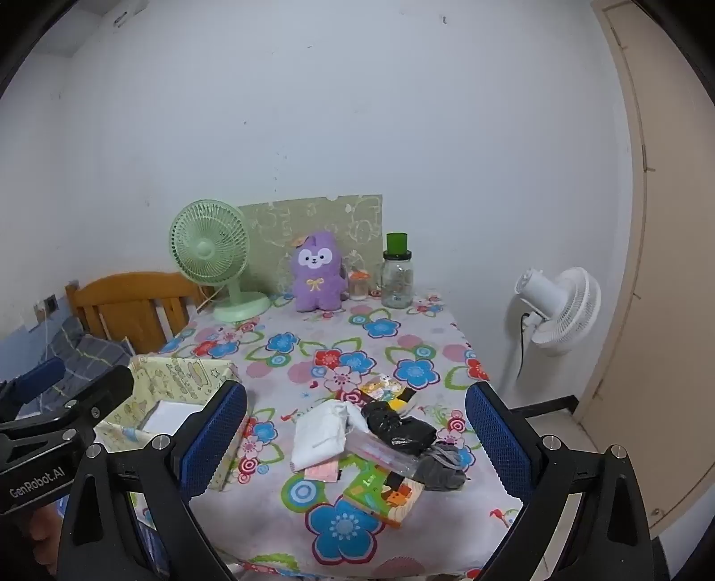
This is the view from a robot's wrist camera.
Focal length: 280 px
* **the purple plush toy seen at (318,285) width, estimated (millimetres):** 129
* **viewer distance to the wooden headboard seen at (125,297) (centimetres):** 82
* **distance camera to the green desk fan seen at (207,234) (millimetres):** 554
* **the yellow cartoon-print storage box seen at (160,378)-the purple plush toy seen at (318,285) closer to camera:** yellow cartoon-print storage box
